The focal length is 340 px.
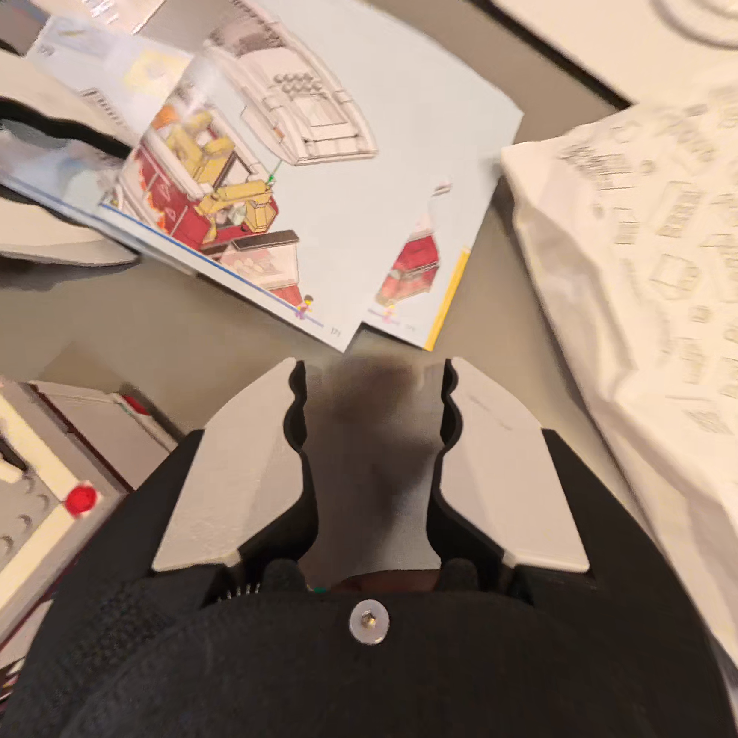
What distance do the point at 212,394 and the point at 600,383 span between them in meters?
0.18

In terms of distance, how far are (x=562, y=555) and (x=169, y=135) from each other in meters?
0.20

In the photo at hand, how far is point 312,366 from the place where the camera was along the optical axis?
18.0 cm

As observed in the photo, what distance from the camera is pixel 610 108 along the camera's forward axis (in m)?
0.18

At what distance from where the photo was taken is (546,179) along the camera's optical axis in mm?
154

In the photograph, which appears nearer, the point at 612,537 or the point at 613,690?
the point at 613,690

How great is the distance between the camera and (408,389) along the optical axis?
0.17 metres

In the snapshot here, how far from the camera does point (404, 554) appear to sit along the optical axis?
155mm

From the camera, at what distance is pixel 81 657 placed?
0.05 meters

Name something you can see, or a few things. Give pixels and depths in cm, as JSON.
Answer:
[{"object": "brick-built model", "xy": [24, 484], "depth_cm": 10.6}, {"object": "white printed bag", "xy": [677, 284], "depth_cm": 14.8}]

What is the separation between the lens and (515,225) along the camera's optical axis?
165 millimetres

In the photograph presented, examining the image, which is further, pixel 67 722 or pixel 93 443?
pixel 93 443

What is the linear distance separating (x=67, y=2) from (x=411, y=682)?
0.43 meters

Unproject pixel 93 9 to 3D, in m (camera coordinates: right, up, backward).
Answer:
(-0.191, 0.249, -0.256)

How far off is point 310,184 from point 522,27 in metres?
0.16

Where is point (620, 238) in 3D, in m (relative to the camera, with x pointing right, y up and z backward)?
(0.108, 0.055, -0.148)

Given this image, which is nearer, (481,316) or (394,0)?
(481,316)

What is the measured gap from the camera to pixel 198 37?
236 millimetres
